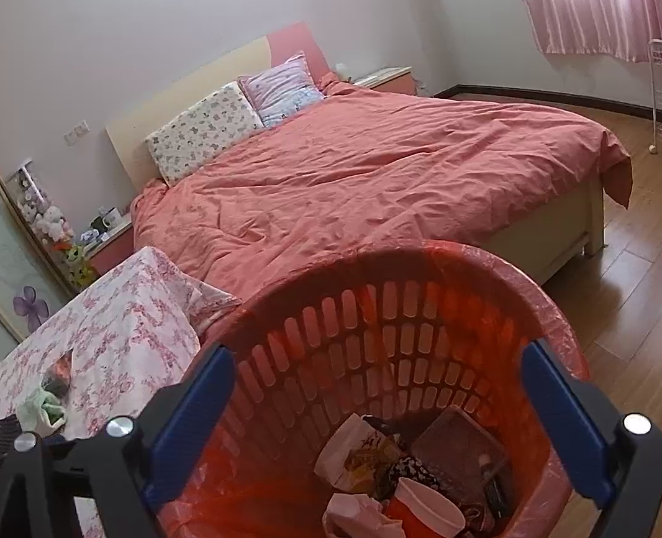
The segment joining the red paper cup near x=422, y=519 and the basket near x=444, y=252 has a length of 0.251 m.
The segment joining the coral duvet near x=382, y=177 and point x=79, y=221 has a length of 2.253 m.
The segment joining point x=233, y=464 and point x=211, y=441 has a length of 0.029 m.
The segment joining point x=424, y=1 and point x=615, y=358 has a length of 2.943 m.
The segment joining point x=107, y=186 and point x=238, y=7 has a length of 1.471 m.
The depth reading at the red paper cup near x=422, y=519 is 0.296 m.
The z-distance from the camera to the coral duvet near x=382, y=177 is 0.998 m.
